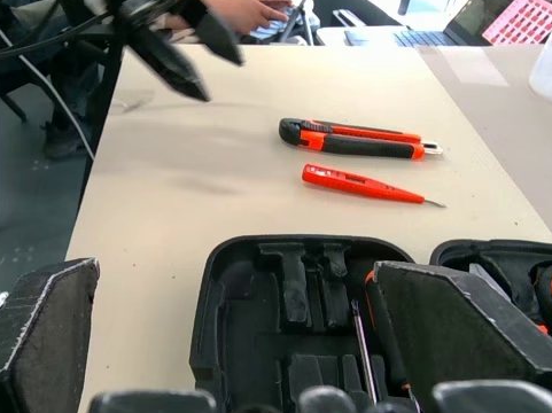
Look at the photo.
the orange-and-black utility knife @ x=329, y=137 length (mm) = 153
camera-to-orange-and-black utility knife @ x=329, y=137 distance (mm) = 427
